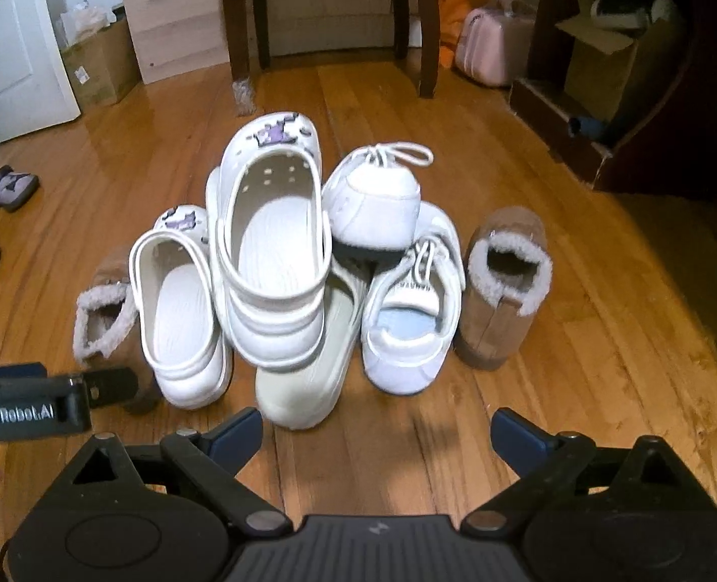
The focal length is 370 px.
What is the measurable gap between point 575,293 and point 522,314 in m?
0.177

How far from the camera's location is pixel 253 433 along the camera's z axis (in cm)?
11.3

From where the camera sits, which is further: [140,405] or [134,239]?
[134,239]

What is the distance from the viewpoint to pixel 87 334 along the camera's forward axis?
0.328 m

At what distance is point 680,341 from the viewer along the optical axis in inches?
14.98

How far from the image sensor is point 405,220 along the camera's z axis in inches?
12.55

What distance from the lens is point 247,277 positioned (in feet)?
0.951

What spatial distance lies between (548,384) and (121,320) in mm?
452

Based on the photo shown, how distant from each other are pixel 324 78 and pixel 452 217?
24.20 inches

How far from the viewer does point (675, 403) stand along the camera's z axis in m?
0.328

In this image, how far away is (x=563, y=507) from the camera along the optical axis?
51 mm

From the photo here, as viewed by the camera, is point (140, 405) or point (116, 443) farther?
point (140, 405)

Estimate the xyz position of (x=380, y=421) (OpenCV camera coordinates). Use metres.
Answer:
(0.021, 0.124, 0.343)

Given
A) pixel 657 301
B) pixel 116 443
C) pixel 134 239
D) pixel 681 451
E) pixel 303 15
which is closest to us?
pixel 116 443

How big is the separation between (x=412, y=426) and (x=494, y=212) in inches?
12.18

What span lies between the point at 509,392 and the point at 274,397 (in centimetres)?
23.5

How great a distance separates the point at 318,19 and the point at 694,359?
1228 mm

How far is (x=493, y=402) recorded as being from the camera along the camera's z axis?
1.149 ft

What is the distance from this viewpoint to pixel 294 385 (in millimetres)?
334

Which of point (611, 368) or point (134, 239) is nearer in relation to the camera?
point (611, 368)

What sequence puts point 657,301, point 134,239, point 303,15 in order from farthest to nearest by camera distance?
point 303,15 > point 134,239 > point 657,301

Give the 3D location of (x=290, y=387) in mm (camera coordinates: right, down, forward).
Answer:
(-63, 87, 334)

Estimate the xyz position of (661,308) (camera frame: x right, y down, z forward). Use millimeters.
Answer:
(438, 14, 416)
